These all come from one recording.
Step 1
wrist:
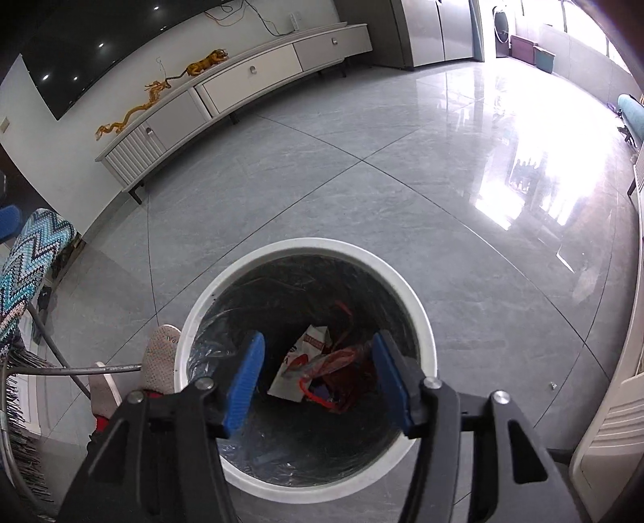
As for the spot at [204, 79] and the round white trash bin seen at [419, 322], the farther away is the spot at [204, 79].
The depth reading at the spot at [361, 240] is 55.5 cm.
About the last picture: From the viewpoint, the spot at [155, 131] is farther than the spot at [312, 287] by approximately 63.0 cm.
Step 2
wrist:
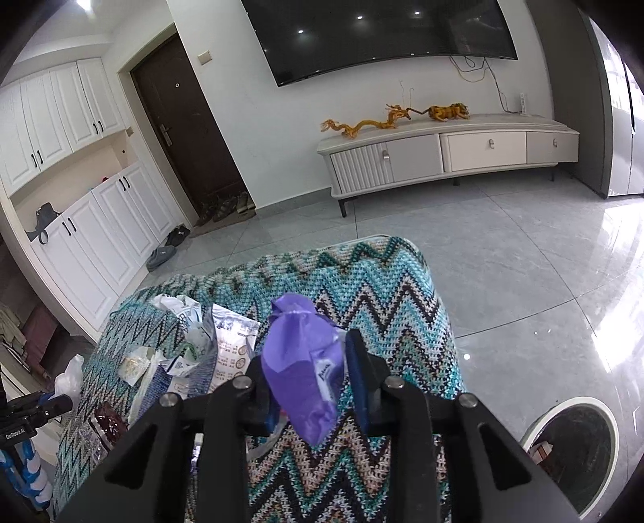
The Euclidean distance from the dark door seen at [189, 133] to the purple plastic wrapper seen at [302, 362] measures 254.9 cm.
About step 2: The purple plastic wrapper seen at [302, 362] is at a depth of 8.1 cm.
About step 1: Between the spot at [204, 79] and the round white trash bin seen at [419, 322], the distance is 139.8 cm.
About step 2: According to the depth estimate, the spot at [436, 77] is 98.6 cm from the camera.
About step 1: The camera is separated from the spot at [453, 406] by 6.0 cm.
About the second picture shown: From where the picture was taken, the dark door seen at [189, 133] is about 186.1 cm away.
